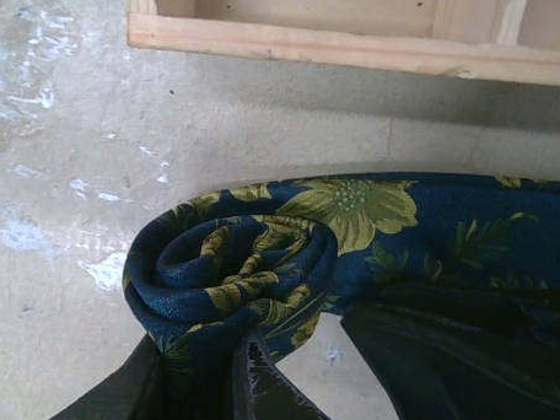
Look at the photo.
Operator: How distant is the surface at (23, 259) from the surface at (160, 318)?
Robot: They're about 10.0 cm apart.
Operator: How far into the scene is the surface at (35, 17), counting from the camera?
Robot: Looks like 16.1 cm.
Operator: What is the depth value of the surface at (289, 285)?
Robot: Its depth is about 13.8 cm.
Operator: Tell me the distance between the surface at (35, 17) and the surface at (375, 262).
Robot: My estimate is 13.1 cm.
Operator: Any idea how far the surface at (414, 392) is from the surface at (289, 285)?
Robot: My estimate is 5.3 cm.
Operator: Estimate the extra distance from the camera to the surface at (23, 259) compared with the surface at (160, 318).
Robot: 7.3 cm behind.
